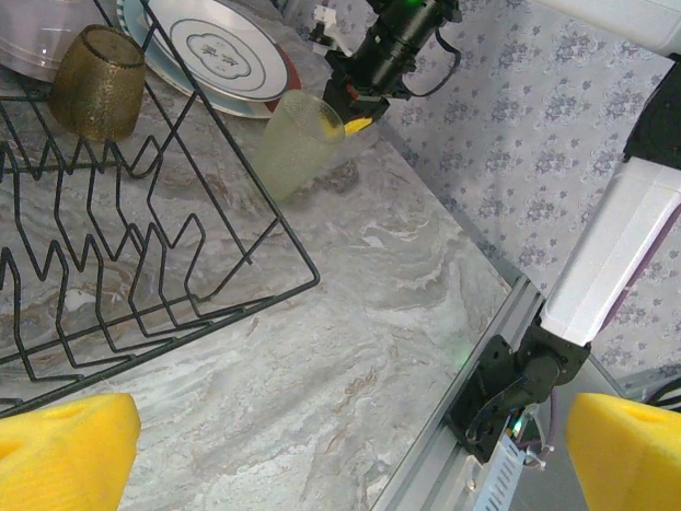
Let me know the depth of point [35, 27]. Its depth is about 37.0cm.
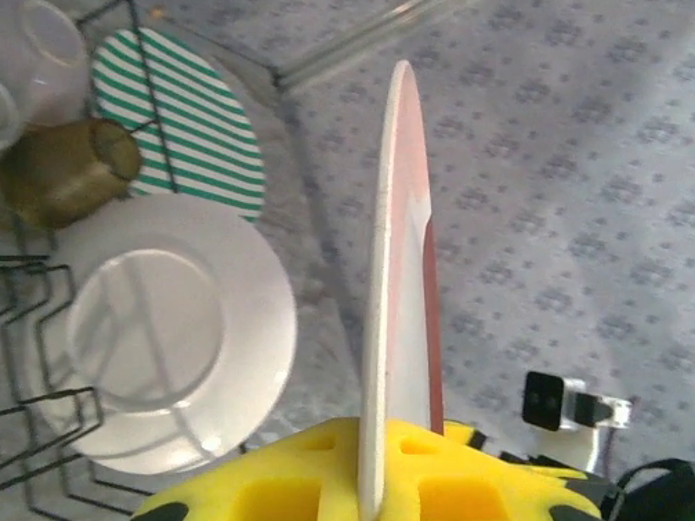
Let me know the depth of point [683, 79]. Its depth is about 67.4cm.
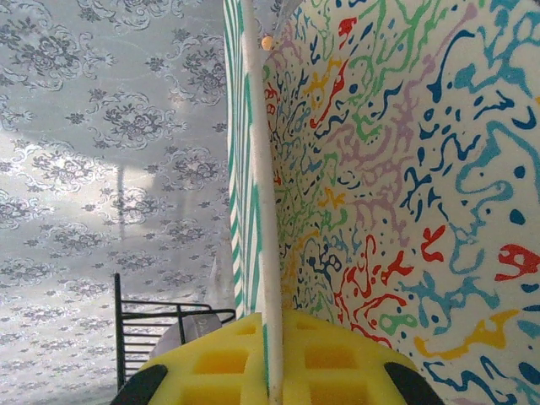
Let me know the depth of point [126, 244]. Its depth is about 42.9cm.
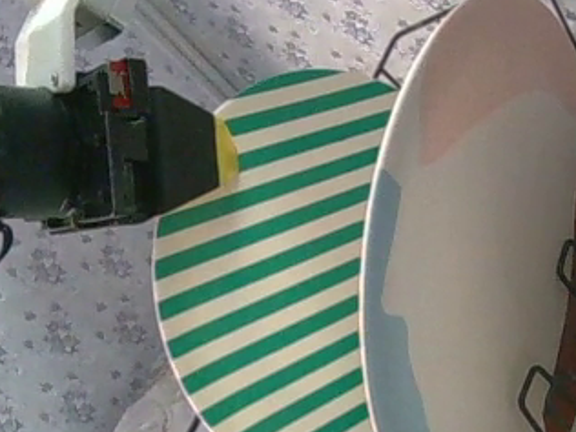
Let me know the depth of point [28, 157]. Its depth is about 29.2cm.
